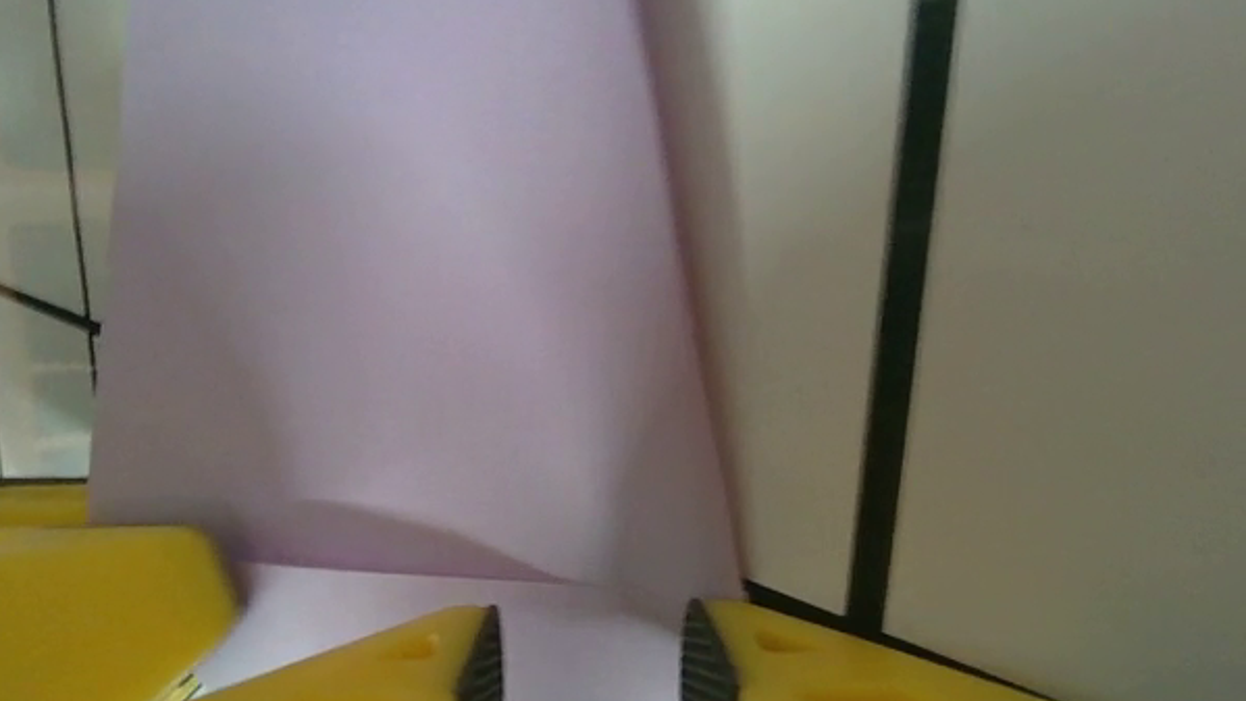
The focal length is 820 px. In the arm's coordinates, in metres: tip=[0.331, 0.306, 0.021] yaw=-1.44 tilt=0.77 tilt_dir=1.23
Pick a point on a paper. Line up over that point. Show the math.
Paper: pixel (396, 248)
Where the gripper would land: (640, 619)
Offset right in the picture ≈ -0.043 m
Offset up in the picture ≈ 0.045 m
Picture right, in the arm's axes = (cos(yaw), sin(yaw)) = (cos(-1.44), sin(-1.44)) = (0.130, -0.991)
Picture up, in the arm's axes = (-sin(yaw), cos(yaw)) = (0.991, 0.130)
Move = offset right × picture right + offset up × picture up = -0.043 × (0.130, -0.991) + 0.045 × (0.991, 0.130) = (0.039, 0.048) m
New position = tip + move = (0.331, 0.306) + (0.039, 0.048) = (0.370, 0.354) m
Length of the move = √(0.039² + 0.048²) = 0.062 m
Lined up already (within 0.02 m)? 0.062 ≥ 0.02, so no
